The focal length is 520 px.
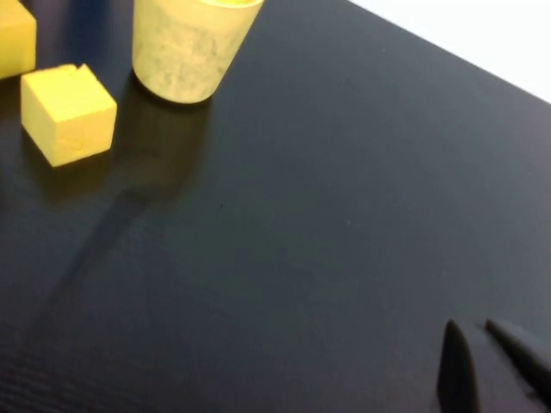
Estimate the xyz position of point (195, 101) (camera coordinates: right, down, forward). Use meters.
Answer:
(-0.052, -0.079, 0.369)

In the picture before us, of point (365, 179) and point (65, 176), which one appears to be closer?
point (65, 176)

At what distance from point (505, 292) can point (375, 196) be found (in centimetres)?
11.2

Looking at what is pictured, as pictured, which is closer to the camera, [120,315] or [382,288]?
[120,315]

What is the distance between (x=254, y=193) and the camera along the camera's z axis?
1.094 feet

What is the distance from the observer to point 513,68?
601 millimetres

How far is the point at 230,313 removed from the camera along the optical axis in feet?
0.897

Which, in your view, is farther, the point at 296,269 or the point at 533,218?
the point at 533,218

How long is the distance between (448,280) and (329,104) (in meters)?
0.170

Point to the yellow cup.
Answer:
[189, 43]

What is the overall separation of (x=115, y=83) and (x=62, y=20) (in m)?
0.067

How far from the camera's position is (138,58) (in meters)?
0.349

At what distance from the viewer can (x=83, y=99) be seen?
0.282 m

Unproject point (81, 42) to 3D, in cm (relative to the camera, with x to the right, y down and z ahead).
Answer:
(-12.9, -11.7, 36.2)

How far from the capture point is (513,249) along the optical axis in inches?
15.82

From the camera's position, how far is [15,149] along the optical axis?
0.941 ft

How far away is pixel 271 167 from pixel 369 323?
123 mm

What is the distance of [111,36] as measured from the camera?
377 mm
